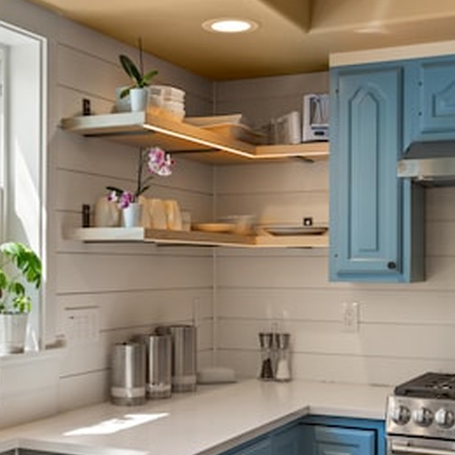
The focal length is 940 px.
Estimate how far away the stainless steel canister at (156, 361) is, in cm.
339.1
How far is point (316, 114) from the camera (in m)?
3.707
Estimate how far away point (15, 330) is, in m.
3.021
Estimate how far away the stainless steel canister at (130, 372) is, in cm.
327.7
